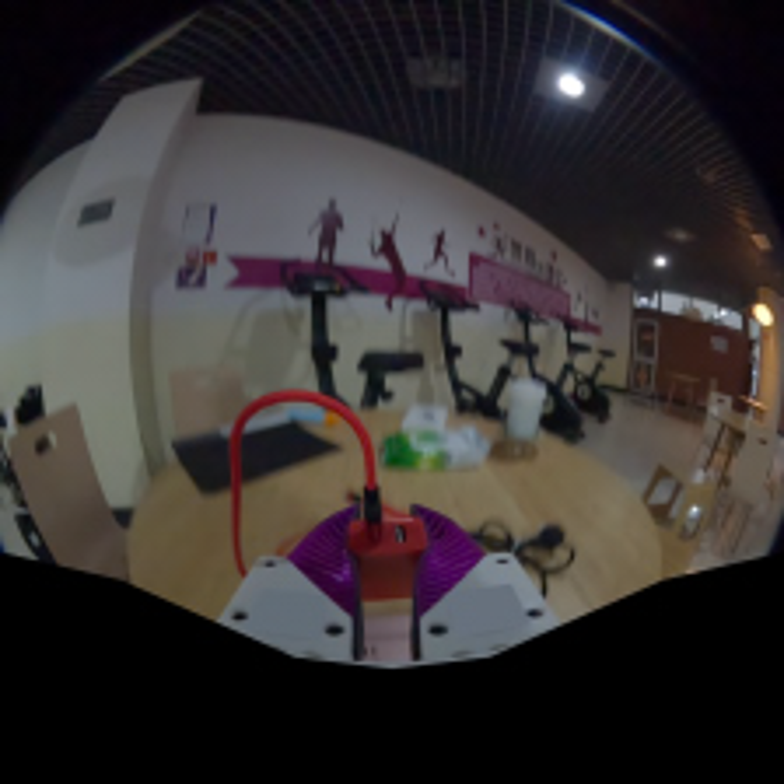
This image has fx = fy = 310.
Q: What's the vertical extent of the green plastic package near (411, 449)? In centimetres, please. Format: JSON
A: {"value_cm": 4.3}
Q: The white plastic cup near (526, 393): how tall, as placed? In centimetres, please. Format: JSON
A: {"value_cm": 15.7}
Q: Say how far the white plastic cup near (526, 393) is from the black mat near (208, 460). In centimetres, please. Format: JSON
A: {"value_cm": 65.4}
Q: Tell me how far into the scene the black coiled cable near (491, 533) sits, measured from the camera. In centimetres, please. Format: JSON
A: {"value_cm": 36.6}
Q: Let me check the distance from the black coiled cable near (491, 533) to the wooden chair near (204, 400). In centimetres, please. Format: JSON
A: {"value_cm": 123.2}
